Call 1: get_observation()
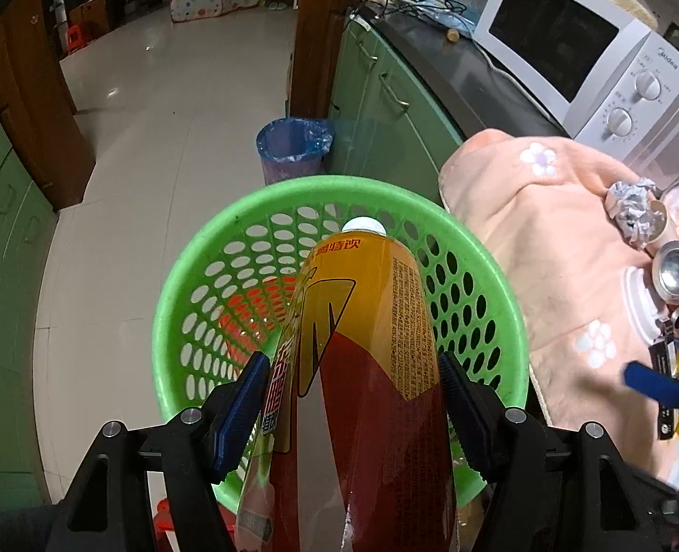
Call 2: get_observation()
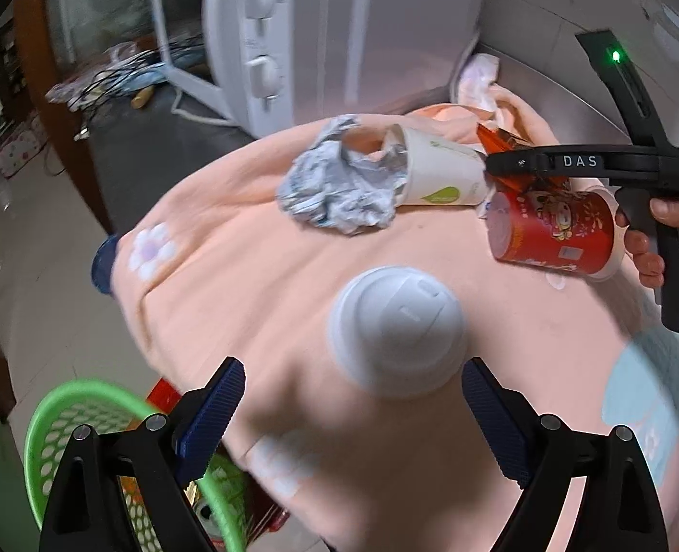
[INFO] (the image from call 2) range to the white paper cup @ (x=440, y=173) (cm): 20
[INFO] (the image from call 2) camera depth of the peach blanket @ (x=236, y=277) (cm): 20
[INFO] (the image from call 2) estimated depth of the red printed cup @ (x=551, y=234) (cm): 18
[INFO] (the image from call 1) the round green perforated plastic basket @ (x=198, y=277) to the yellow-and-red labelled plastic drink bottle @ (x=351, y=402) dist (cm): 16
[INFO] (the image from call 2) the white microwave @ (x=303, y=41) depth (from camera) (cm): 16
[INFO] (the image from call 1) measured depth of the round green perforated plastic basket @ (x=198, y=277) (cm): 19
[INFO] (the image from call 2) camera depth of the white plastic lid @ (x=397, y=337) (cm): 17
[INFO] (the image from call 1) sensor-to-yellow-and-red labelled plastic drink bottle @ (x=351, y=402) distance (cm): 7
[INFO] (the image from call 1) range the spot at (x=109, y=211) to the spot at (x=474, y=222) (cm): 135
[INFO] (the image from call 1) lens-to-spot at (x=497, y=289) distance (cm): 21
